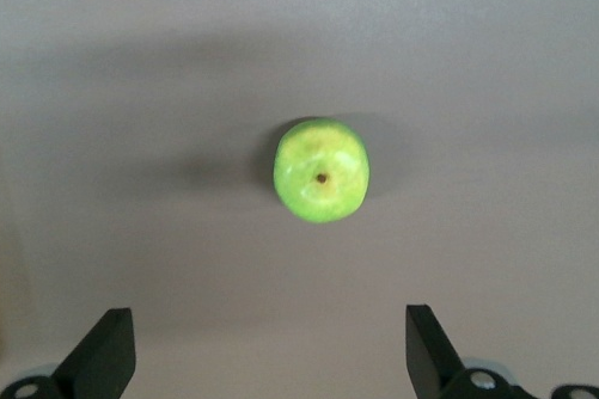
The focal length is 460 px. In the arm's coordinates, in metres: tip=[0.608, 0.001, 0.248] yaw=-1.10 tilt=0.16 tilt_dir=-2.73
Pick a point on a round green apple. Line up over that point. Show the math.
Round green apple: at (319, 163)
Spot straight below the gripper: (285, 157)
Error right in the picture ≈ 0.026 m
Error up in the picture ≈ -0.002 m
Picture right, in the arm's axes = (cos(yaw), sin(yaw)) = (cos(-1.10), sin(-1.10)) = (0.454, -0.891)
Picture up, in the arm's axes = (-sin(yaw), cos(yaw)) = (0.891, 0.454)
Move = error right * picture right + error up * picture up = 0.026 * (0.454, -0.891) + (-0.002) * (0.891, 0.454) = (0.010, -0.024) m
Target = tip + move = (0.608, 0.001) + (0.010, -0.024) = (0.618, -0.023) m
Distance to move = sqrt(0.010^2 + (-0.024)^2) = 0.026 m
Already lined up (within 0.02 m)? 0.026 >= 0.02, so no
